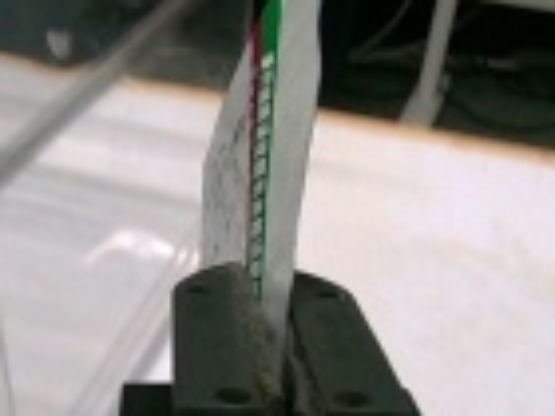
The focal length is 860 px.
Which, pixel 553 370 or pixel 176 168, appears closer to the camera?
pixel 176 168

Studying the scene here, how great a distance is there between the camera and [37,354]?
0.201 metres

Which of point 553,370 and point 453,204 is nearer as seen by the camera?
point 553,370

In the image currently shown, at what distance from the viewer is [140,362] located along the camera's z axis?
0.271 meters

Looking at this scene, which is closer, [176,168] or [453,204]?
[176,168]

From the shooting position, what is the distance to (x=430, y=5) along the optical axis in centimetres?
198.6

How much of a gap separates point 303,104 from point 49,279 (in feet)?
0.377

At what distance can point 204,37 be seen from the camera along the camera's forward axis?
258mm

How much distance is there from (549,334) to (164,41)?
167 mm

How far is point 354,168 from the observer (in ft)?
1.257

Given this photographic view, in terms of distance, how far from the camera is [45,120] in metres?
0.173

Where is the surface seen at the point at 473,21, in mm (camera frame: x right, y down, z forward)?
(446, -425, 2127)

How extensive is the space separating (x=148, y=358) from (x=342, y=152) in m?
0.156

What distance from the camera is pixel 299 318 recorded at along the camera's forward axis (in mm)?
95

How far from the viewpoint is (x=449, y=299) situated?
31.5 centimetres

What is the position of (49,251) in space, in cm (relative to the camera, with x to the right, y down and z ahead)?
(-5.1, 1.0, 19.0)

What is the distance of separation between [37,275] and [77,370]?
0.052 meters
